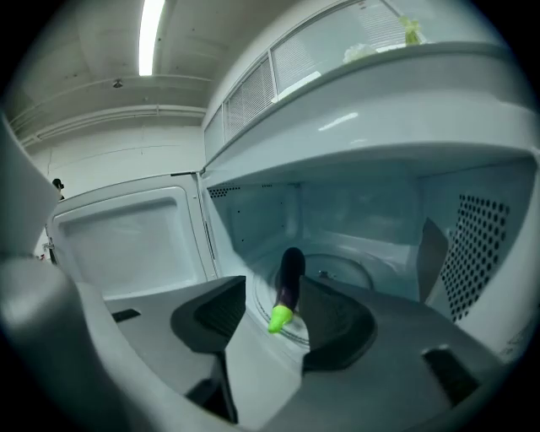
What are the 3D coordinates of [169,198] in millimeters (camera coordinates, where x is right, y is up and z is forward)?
(-163, 26, 174)

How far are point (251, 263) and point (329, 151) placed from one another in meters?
0.27

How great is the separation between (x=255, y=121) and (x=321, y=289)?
116 millimetres

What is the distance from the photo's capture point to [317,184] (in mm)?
331

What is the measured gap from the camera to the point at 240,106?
1236 mm

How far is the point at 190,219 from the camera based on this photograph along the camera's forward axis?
0.639 feet

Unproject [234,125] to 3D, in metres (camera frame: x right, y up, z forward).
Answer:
(-0.455, 1.133, 1.393)

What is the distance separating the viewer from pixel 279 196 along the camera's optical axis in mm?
327

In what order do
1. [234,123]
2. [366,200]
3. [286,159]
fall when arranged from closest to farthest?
[286,159]
[366,200]
[234,123]

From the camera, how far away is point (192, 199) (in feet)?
0.63

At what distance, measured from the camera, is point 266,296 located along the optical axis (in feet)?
0.59

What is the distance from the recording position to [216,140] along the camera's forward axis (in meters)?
1.87

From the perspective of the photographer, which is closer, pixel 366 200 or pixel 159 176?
pixel 159 176

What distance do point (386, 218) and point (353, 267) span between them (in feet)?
0.43

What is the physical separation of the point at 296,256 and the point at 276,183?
17.5 cm

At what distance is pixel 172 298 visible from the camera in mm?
46

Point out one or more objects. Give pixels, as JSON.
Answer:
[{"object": "round glass turntable", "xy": [342, 272]}]

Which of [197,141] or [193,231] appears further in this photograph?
[197,141]
